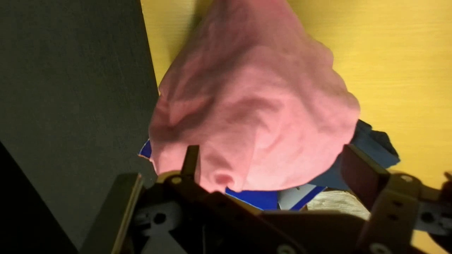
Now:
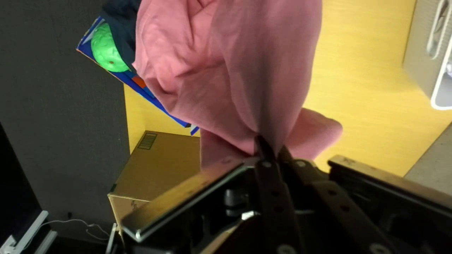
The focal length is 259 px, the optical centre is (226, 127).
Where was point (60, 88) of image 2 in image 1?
[84, 141]
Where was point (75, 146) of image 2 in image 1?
[106, 193]
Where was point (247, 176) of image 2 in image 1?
moved
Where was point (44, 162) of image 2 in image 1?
[78, 213]
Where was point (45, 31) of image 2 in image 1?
[62, 88]
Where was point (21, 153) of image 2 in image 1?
[54, 209]
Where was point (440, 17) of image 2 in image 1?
out of view
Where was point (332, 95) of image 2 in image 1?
[417, 126]
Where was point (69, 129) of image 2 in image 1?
[98, 179]
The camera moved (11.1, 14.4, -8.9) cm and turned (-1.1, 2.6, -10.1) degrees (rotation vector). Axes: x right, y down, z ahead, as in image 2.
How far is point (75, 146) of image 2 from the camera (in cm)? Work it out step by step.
Same point in image 1: (106, 193)
Lens distortion: small
With the camera's turn undone = (106, 193) rotated by (1.1, -2.6, 10.1) degrees = (82, 166)
Disparity in y = 166 - 146 = 20 px
Pixels from centre = 166 - 127 = 39 px
Depth = (focal length * move down - pixels from centre * move ahead) / disparity = (259 * 14.4 - 39 * (-8.9)) / 20 = (3729.6 - (-347.1)) / 20 = 4076.7 / 20 = 203.8 cm
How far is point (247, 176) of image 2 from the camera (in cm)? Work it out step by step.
Same point in image 1: it moved, so can't triangulate
Estimated depth: about 12.5 cm
